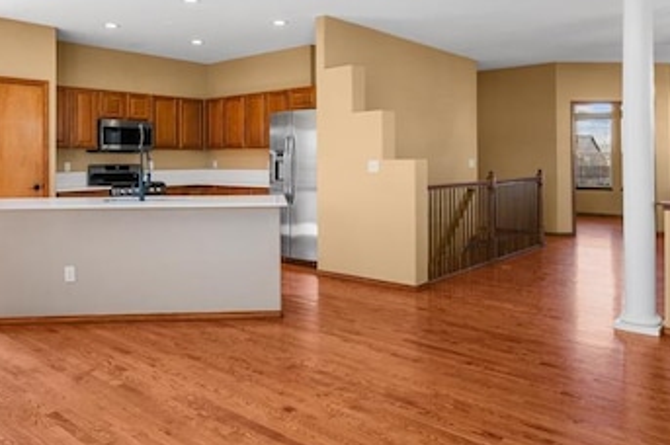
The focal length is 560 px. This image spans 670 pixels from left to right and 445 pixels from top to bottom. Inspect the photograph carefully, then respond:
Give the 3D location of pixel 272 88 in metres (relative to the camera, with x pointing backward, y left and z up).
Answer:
(-7.55, 0.88, 1.88)

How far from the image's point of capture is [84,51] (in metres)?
6.92

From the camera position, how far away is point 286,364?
144 inches

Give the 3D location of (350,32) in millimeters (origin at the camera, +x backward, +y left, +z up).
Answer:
(-6243, -171, 2212)

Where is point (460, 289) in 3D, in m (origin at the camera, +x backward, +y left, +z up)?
(-5.76, -1.23, -0.64)

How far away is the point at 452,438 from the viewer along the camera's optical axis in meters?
2.78

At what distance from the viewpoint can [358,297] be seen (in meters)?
5.41

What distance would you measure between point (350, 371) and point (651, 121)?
2968 millimetres

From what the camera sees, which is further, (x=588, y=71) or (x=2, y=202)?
(x=588, y=71)

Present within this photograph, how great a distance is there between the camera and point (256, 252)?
460 cm

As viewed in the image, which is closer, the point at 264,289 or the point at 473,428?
the point at 473,428

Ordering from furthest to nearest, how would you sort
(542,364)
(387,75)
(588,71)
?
(588,71) → (387,75) → (542,364)

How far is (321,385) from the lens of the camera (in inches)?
131

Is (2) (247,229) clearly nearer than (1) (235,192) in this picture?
Yes

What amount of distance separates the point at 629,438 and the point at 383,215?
3.33 metres

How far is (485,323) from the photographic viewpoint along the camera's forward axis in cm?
464

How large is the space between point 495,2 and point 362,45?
161cm

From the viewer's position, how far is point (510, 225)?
776 centimetres

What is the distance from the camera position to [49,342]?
3.96 meters

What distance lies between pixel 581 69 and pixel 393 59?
386 cm

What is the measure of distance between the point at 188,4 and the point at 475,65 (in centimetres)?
523

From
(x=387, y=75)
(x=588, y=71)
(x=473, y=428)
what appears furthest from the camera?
(x=588, y=71)

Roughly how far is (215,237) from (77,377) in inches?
61.1
